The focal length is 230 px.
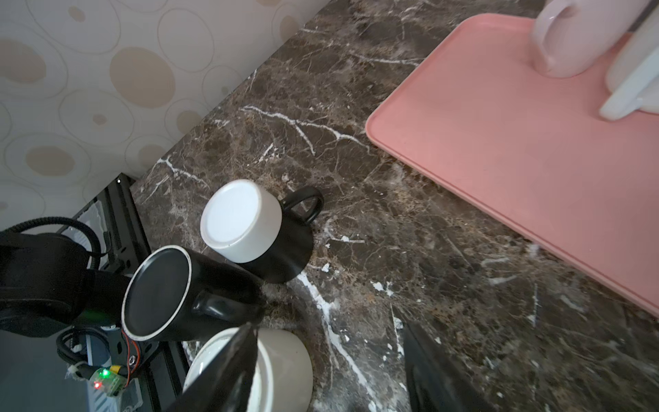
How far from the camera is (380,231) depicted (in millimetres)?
269

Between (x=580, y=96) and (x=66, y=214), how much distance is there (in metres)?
0.88

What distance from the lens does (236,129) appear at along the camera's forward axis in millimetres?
450

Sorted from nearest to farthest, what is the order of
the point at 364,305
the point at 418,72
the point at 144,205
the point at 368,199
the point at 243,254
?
the point at 243,254
the point at 364,305
the point at 368,199
the point at 418,72
the point at 144,205

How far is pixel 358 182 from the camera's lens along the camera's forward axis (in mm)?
309

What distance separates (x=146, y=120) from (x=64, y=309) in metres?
0.39

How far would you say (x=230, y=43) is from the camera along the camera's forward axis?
1.733 ft

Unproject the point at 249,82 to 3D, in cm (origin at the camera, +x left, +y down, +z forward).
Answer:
(17.9, -25.2, 51.4)

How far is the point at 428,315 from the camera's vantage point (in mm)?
218

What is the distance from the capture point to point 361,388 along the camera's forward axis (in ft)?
0.69

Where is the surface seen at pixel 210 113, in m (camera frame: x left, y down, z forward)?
(0.263, -0.185, 0.508)

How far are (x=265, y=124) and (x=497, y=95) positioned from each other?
36.0 centimetres

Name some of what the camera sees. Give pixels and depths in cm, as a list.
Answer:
- small lit circuit board [107,380]: 27.1 cm

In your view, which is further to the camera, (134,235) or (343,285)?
(134,235)

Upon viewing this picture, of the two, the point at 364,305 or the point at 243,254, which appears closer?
the point at 243,254

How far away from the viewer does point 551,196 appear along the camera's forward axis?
22.7 centimetres

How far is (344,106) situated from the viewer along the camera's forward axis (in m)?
0.38

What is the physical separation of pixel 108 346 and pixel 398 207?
424 mm
